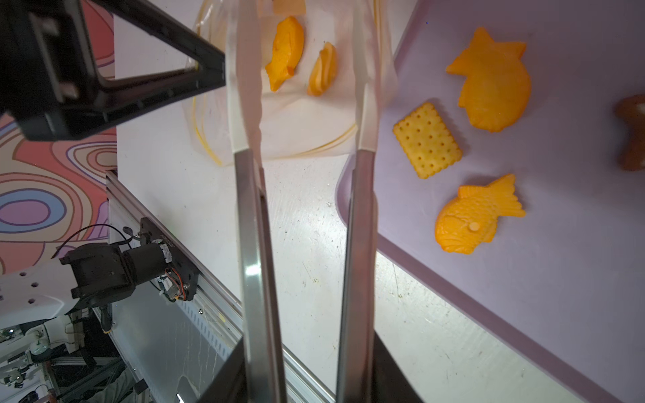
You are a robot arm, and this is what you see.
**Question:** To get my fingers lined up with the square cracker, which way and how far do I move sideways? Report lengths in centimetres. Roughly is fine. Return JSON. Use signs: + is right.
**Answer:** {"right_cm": 9}

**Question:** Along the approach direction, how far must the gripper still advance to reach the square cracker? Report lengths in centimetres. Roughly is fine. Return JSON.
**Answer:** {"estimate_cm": 12}

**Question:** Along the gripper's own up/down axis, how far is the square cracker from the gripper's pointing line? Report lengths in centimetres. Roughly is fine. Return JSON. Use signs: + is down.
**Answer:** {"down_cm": -5}

